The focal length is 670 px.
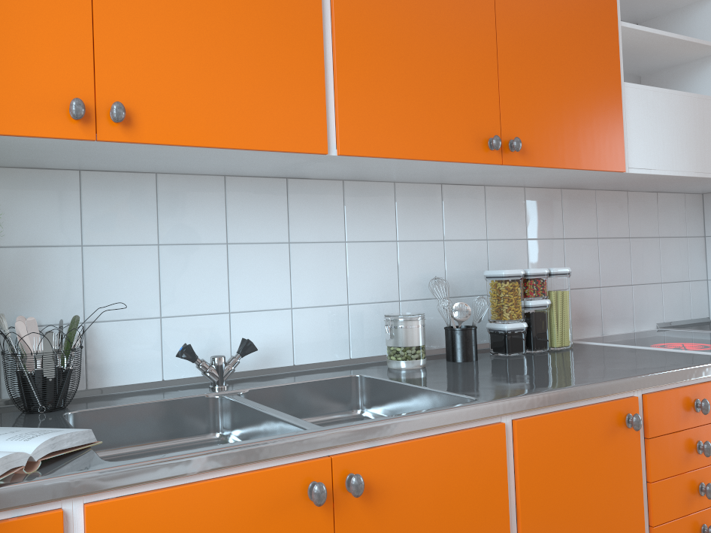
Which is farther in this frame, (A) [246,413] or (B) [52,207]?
(B) [52,207]

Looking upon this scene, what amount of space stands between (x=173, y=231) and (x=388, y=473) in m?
0.85

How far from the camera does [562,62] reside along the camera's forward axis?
1.97m

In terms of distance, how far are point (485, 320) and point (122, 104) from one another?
4.65 ft

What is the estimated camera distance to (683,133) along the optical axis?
229 centimetres

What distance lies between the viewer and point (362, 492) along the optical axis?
1168mm

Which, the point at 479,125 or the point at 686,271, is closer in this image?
the point at 479,125

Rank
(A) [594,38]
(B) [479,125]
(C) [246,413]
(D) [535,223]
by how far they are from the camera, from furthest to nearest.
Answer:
(D) [535,223]
(A) [594,38]
(B) [479,125]
(C) [246,413]

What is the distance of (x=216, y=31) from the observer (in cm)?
140

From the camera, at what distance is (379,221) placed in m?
2.05

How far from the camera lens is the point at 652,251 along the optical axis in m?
2.75

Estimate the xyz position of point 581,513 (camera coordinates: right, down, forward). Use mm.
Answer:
(495, 541, 1497)

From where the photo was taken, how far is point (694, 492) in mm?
1715

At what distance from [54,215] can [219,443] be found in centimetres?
67

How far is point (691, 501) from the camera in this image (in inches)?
67.2

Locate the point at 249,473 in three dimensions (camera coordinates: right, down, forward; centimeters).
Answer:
(-17, 34, 109)

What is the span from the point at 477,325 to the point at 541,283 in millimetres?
261

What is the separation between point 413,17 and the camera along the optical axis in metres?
1.69

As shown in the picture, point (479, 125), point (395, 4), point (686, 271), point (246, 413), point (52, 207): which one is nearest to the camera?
point (246, 413)

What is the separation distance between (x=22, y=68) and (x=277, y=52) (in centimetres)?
54

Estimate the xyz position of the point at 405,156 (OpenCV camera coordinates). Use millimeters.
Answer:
(124, -273, 1660)

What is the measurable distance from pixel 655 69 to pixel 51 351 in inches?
94.7

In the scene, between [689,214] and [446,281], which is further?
[689,214]
